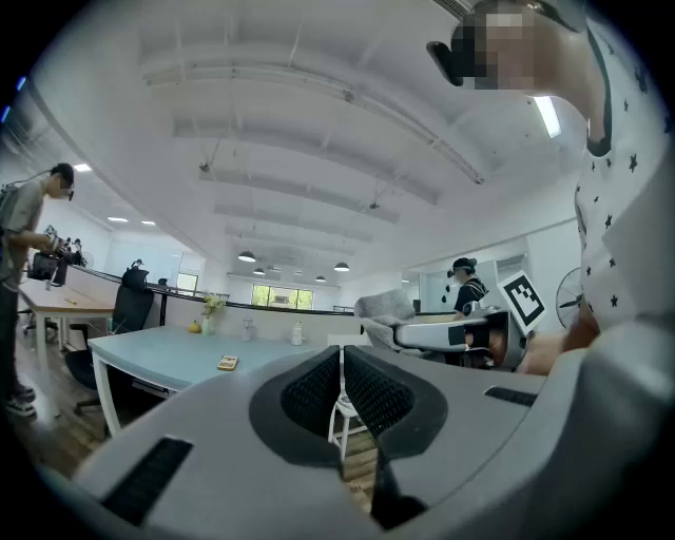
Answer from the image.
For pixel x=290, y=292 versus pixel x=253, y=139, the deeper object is pixel x=290, y=292.
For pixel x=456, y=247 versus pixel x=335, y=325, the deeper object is pixel x=456, y=247.
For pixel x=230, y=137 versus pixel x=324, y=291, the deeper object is pixel x=324, y=291.
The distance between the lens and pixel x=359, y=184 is 3.3 m.
